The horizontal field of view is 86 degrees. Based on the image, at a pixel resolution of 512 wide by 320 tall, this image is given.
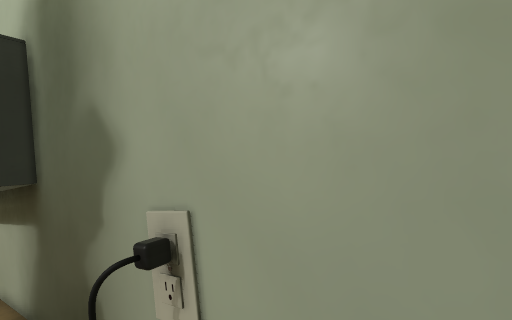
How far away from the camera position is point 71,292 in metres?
0.468

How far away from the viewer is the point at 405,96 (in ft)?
0.522

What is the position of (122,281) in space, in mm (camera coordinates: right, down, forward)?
(-177, 161, 363)

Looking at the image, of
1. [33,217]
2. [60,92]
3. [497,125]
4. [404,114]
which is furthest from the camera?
[33,217]

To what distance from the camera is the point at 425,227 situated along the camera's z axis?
0.155 meters

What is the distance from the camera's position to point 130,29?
331 mm

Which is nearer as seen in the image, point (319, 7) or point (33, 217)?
point (319, 7)

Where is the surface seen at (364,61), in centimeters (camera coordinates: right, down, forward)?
(6.8, -6.2, 17.2)

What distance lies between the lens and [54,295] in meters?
0.518

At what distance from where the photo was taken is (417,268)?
158mm

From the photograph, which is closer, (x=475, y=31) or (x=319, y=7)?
(x=475, y=31)

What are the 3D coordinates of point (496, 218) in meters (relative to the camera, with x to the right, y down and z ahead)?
(0.121, 0.029, 0.137)

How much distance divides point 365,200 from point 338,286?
0.208 feet

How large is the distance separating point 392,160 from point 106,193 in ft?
1.199

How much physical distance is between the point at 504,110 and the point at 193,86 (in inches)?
9.11

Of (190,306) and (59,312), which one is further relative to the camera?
(59,312)

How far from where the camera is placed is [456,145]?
0.146m

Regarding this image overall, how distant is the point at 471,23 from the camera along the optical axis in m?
0.140

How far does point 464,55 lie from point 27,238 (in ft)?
2.646

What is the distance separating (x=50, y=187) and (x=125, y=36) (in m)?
0.349

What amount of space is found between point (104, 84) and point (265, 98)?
10.69 inches

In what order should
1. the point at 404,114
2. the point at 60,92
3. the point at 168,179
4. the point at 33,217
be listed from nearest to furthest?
the point at 404,114 → the point at 168,179 → the point at 60,92 → the point at 33,217

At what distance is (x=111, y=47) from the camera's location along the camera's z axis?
0.360 meters
